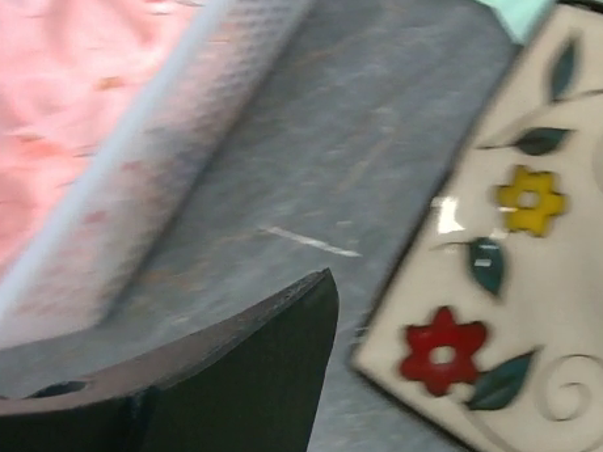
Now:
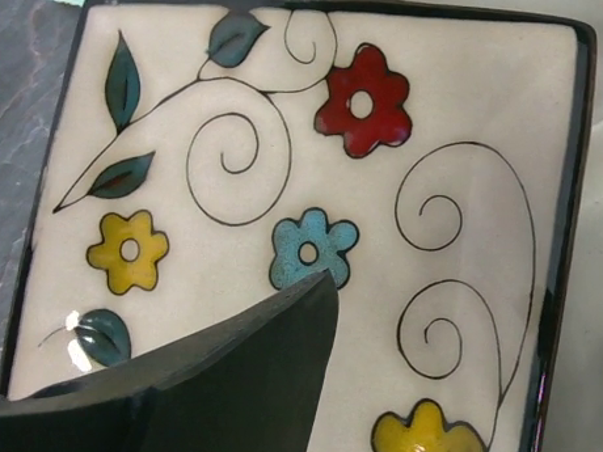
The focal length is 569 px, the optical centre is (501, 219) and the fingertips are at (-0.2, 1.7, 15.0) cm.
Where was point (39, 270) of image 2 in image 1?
[451, 190]
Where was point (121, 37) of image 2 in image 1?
[577, 34]
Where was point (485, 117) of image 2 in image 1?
out of view
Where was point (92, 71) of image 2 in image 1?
[545, 52]
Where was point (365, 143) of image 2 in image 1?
out of view
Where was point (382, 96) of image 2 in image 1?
out of view
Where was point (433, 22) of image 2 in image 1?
out of view
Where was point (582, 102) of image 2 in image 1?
out of view
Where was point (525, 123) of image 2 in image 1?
out of view
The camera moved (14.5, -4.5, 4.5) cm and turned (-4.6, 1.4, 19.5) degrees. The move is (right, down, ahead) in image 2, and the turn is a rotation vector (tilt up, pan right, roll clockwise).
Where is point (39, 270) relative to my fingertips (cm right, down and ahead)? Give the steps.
Same point in image 1: (451, 190)
Lens distortion: small
With the camera's turn undone = (451, 190) rotated by (4.6, -1.4, -19.5) degrees = (422, 166)
Disparity in x = 422 - 39 = 383 px
Pixels from centre = 422 - 501 = -79 px
Depth = (focal length * move right - pixels from centre * move ahead) / disparity = (569 * 14.5 - (-79) * 4.5) / 383 = (8250.5 - (-355.5)) / 383 = 8606 / 383 = 22.5 cm
Right of the camera ≈ -18.5 cm
Down from the camera ≈ 2.0 cm
Offset = (right, down, depth) - fingertips = (-18.5, 2.0, 22.5) - (-0.2, 1.7, 15.0) = (-18.3, 0.3, 7.5) cm
If I closed now, would that point be between the fingertips? no
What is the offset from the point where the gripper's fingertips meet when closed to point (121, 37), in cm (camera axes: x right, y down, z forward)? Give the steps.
Same point in image 1: (577, 34)
Lens distortion: small
With the camera's turn undone = (577, 34) rotated by (4.6, -1.4, -19.5) degrees = (489, -30)
Disparity in x = 489 - 121 = 368 px
Pixels from centre = 489 - 501 = -12 px
Depth = (focal length * move right - pixels from centre * move ahead) / disparity = (569 * 14.5 - (-12) * 4.5) / 368 = (8250.5 - (-54)) / 368 = 8304.5 / 368 = 22.6 cm
Right of the camera ≈ -15.3 cm
Down from the camera ≈ -7.3 cm
Offset = (right, down, depth) - fingertips = (-15.3, -7.3, 22.6) - (-0.2, 1.7, 15.0) = (-15.1, -9.0, 7.6) cm
If I closed now, would that point be between the fingertips? no
